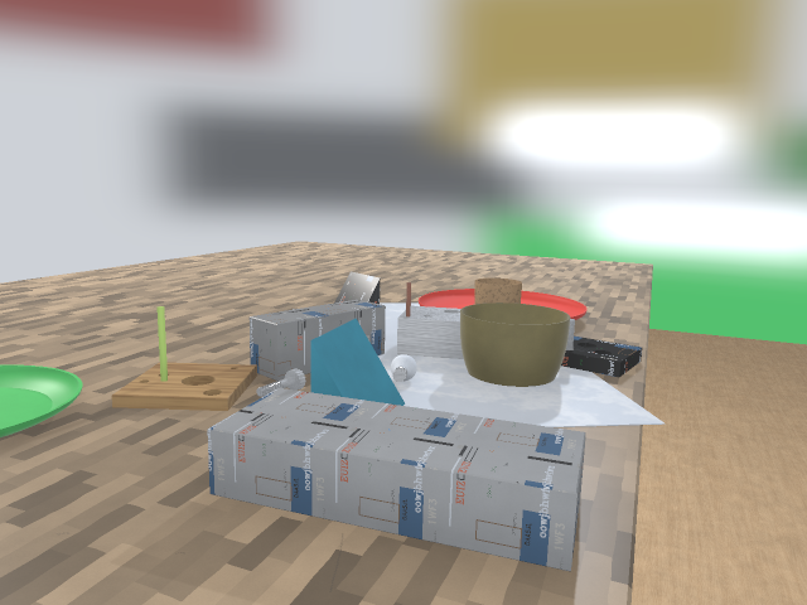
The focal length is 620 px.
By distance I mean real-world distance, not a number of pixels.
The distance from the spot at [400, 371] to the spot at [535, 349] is 4.9 inches.
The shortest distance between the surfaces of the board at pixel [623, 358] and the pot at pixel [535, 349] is 0.3 inches.
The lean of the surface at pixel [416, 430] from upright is 90°.
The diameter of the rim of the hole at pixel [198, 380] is 1.1 inches.
